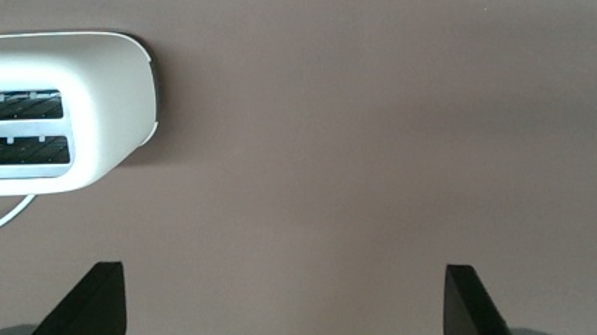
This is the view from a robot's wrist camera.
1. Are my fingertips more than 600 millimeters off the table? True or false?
False.
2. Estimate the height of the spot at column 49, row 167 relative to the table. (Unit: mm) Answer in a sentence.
Measured up from the table, the spot at column 49, row 167 is at 152 millimeters.
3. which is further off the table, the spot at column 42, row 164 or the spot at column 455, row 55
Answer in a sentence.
Of the spot at column 42, row 164 and the spot at column 455, row 55, the spot at column 42, row 164 is higher.
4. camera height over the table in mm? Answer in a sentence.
The lens's height over the table is 604 millimeters.
